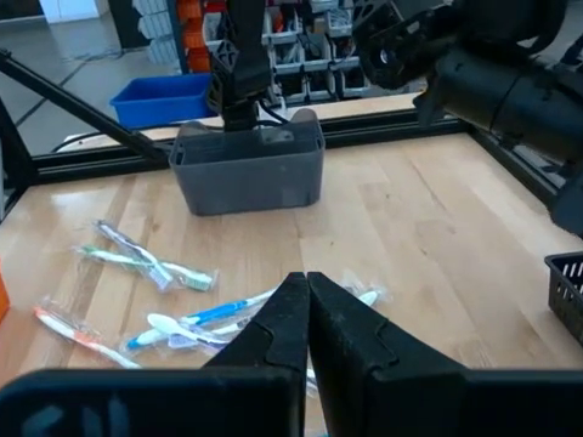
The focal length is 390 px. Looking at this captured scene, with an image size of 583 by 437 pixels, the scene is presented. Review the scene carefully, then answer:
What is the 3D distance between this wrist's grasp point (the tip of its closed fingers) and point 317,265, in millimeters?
325

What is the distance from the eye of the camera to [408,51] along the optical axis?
0.292 m

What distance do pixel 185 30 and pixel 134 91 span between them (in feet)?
1.670

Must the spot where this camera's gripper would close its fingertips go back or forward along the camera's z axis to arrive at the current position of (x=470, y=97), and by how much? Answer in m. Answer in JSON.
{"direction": "forward", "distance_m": 0.170}

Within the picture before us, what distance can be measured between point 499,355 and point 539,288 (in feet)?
0.314

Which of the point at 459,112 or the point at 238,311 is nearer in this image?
the point at 459,112

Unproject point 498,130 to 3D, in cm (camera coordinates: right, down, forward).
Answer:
(14.4, -6.1, 28.2)

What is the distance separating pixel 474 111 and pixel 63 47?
5239 millimetres

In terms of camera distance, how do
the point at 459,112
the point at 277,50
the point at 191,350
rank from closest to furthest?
the point at 459,112 → the point at 191,350 → the point at 277,50

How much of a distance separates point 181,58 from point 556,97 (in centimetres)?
260.5

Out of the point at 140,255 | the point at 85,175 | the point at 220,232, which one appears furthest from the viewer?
the point at 85,175

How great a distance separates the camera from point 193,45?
8.127 feet

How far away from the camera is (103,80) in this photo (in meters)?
3.463

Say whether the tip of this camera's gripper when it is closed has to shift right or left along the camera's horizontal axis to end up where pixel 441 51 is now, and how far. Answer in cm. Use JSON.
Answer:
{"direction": "right", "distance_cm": 10.3}

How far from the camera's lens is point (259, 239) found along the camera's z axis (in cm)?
47.3

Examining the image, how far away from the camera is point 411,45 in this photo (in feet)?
0.949

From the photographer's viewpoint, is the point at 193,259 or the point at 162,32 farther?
the point at 162,32

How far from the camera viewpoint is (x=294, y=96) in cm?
220.6

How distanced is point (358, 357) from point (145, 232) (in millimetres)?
481

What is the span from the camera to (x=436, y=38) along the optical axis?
28.4 centimetres

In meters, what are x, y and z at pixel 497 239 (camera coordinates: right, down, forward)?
(0.227, 0.024, 0.448)

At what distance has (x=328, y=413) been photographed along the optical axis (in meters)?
0.082

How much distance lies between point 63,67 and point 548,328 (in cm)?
478.1

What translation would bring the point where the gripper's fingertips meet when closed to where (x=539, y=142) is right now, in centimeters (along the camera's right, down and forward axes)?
(15.9, -6.9, 15.6)

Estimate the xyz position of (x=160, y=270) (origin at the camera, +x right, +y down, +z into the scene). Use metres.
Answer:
(-0.143, 0.056, 0.417)

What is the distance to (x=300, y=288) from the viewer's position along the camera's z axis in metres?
0.091

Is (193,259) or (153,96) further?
(153,96)
